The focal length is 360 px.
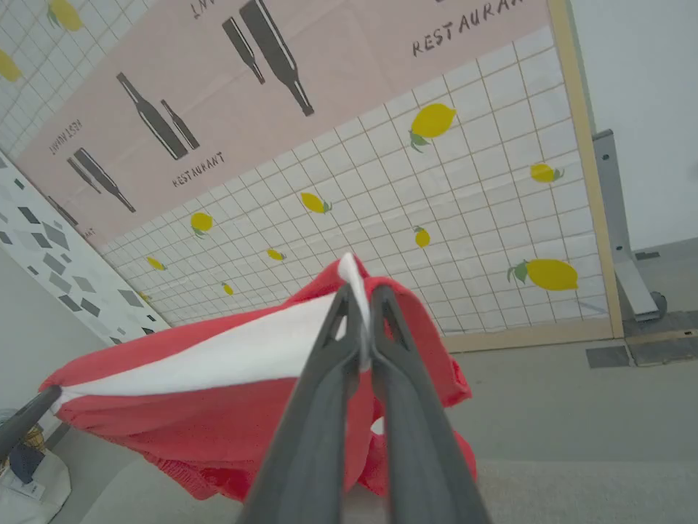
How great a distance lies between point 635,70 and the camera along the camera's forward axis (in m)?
0.584

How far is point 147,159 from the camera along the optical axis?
0.802m

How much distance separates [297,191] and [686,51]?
70.3 centimetres

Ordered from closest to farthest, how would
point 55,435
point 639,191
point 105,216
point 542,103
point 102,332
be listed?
point 542,103 → point 639,191 → point 105,216 → point 102,332 → point 55,435

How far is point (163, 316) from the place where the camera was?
1.223 meters

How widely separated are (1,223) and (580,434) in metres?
1.724

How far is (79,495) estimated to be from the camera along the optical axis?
1.283m

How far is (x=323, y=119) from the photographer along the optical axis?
2.050 ft

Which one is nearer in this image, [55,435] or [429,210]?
[429,210]

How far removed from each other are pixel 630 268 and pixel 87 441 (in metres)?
2.054

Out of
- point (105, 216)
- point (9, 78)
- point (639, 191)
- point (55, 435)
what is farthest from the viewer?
point (55, 435)

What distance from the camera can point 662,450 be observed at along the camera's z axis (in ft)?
1.695

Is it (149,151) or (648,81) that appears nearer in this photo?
(648,81)

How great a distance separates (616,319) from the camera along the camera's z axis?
0.679 metres

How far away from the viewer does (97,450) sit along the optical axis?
57.21 inches

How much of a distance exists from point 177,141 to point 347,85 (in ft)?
1.295

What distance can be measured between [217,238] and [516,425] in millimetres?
774

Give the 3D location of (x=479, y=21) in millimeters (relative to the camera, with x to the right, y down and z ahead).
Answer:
(176, -324, 474)

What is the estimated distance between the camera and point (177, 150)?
0.761 m

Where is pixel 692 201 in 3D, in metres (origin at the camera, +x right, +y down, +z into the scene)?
(0.675, -0.119, 0.677)

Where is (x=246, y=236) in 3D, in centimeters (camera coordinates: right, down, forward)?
(-24.4, -6.0, 86.1)

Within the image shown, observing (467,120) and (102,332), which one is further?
(102,332)

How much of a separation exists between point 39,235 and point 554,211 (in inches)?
57.17
